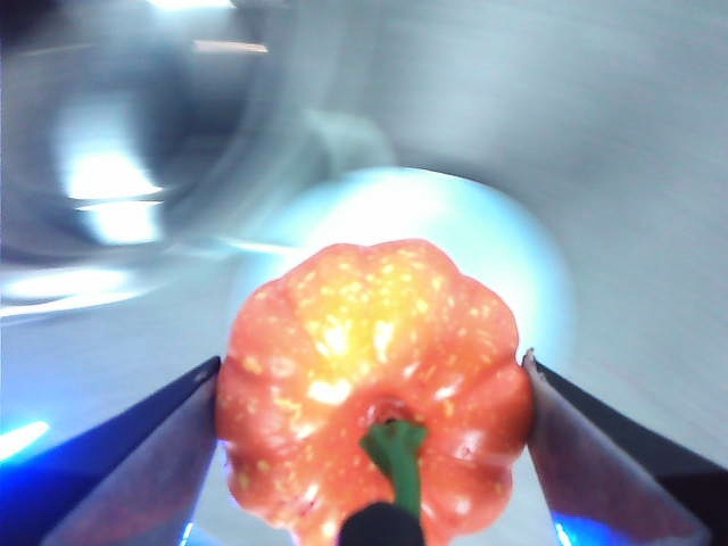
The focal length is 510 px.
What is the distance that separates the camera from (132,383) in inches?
13.47

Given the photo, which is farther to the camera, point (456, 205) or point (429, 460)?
point (456, 205)

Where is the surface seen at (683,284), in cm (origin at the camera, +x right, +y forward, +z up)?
(22.6, 37.6, -1.0)

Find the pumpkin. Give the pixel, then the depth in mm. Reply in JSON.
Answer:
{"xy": [375, 380], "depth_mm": 111}

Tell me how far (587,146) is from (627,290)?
108 mm

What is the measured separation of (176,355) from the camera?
34.4 centimetres

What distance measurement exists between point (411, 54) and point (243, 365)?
0.30m

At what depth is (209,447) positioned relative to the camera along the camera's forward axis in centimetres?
12.4

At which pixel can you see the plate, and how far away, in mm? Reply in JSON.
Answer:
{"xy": [513, 245], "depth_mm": 352}

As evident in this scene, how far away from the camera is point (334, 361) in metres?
0.11

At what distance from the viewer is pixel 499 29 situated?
1.158 ft

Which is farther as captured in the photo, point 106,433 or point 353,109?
point 353,109

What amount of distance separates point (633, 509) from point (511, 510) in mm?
309

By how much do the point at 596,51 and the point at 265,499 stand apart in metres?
0.37

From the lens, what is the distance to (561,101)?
36.0 cm

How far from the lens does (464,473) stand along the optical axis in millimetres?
116

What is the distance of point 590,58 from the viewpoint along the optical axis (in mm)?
359

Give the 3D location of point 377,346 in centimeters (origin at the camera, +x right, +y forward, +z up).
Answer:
(0.1, 11.0, -1.6)
